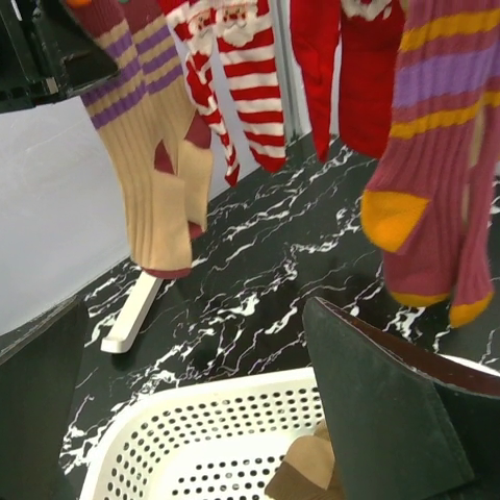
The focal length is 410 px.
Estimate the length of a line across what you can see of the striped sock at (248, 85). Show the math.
Physical size ~ 5.6 cm
Edge pixels: (229, 88), (277, 82)
Size in pixels = sqrt((277 - 229)**2 + (88 - 82)**2) = 48 px
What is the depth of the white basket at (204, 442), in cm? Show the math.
Physical size ~ 20.7 cm
Edge pixels: (92, 462), (313, 429)
Size in pixels = sqrt((313 - 92)**2 + (462 - 429)**2) = 223 px
Depth = focal length * physical size / size in pixels = 410 * 20.7 / 223 = 38.1 cm
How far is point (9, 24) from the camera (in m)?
0.233
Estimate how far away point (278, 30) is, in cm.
73.7
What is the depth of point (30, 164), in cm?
59.8
